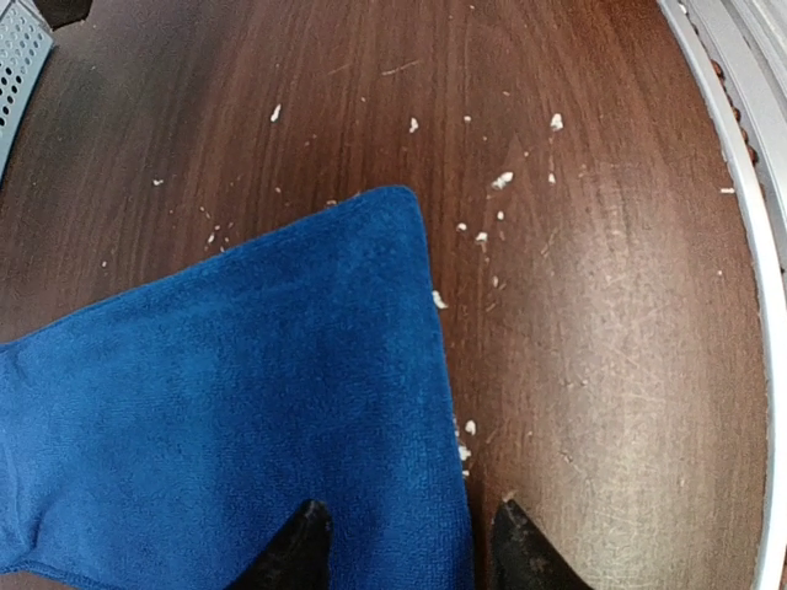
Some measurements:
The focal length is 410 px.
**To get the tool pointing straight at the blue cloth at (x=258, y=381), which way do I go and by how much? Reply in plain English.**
In its own frame, the gripper should go toward the blue cloth by 2.0 inches to the left and 0.4 inches up.

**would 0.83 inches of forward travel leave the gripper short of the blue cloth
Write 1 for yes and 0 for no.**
1

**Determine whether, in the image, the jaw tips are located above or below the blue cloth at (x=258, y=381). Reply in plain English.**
The jaw tips appear below the blue cloth at (x=258, y=381) in the image.

